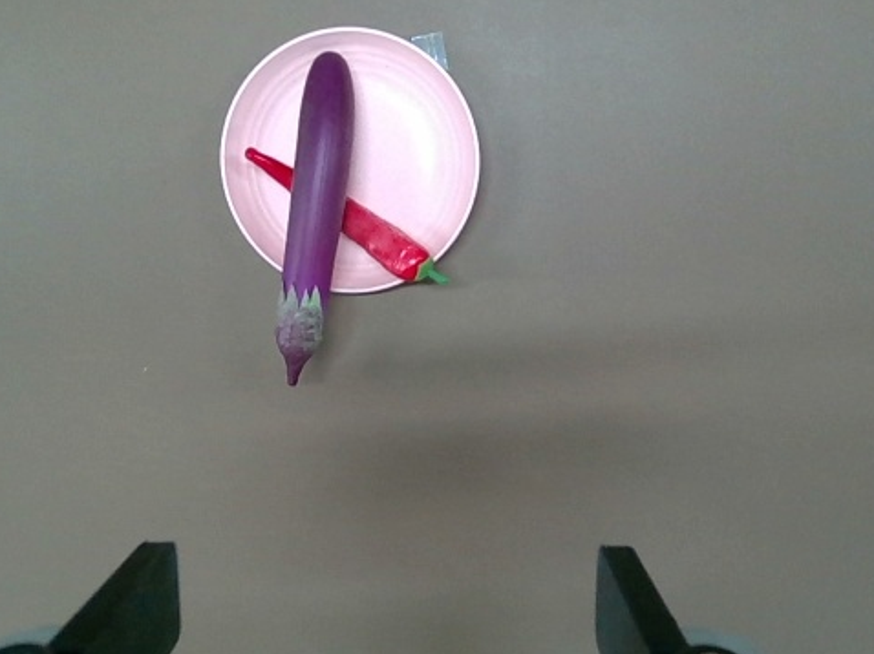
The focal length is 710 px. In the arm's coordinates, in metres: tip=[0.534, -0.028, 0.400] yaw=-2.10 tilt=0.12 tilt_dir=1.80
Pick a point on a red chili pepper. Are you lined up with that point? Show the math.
Red chili pepper: at (395, 249)
Spot straight below the gripper: (467, 283)
Error right in the image ≈ -0.052 m
Error up in the image ≈ 0.032 m
Image right, in the arm's axes = (cos(yaw), sin(yaw)) = (cos(-2.10), sin(-2.10)) = (-0.505, -0.863)
Image up, in the arm's axes = (-sin(yaw), cos(yaw)) = (0.863, -0.505)
Move = error right · image right + error up · image up = -0.052 · (-0.505, -0.863) + 0.032 · (0.863, -0.505) = (0.054, 0.029) m
New position = tip + move = (0.534, -0.028) + (0.054, 0.029) = (0.588, 0.001) m
Distance to move = √(0.054² + 0.029²) = 0.061 m
Lined up (within 0.02 m)? 0.061 ≥ 0.02, so no
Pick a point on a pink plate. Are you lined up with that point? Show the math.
Pink plate: at (415, 147)
Spot straight below the gripper: (467, 283)
Error right in the image ≈ -0.038 m
Error up in the image ≈ 0.108 m
Image right, in the arm's axes = (cos(yaw), sin(yaw)) = (cos(-2.10), sin(-2.10)) = (-0.505, -0.863)
Image up, in the arm's axes = (-sin(yaw), cos(yaw)) = (0.863, -0.505)
Move = error right · image right + error up · image up = -0.038 · (-0.505, -0.863) + 0.108 · (0.863, -0.505) = (0.112, -0.022) m
New position = tip + move = (0.534, -0.028) + (0.112, -0.022) = (0.646, -0.050) m
Distance to move = √(0.112² + (-0.022)²) = 0.114 m
Lined up (within 0.02 m)? 0.114 ≥ 0.02, so no
